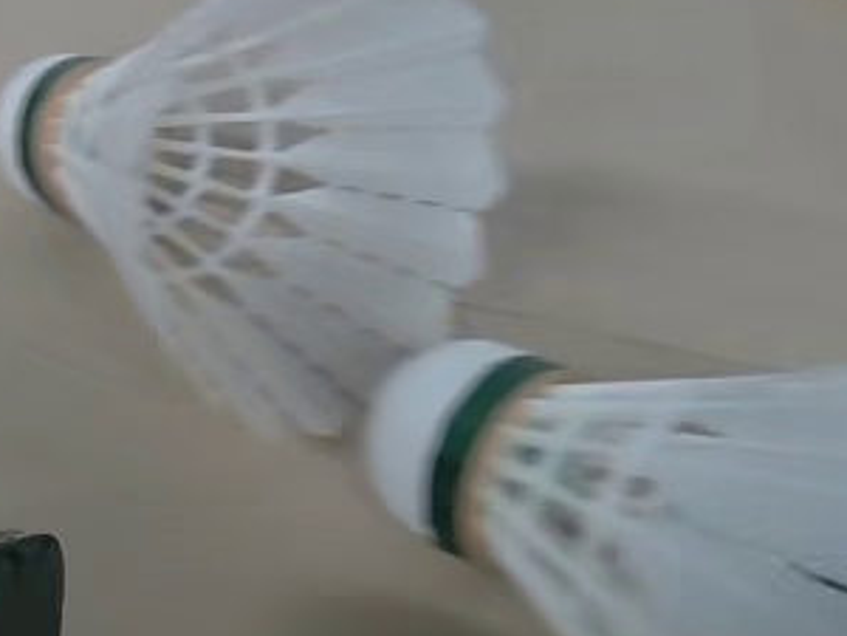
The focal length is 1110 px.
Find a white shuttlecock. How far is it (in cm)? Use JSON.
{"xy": [283, 165], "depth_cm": 14.4}
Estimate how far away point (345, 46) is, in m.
0.147
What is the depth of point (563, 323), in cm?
16.0
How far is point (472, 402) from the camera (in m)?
0.123
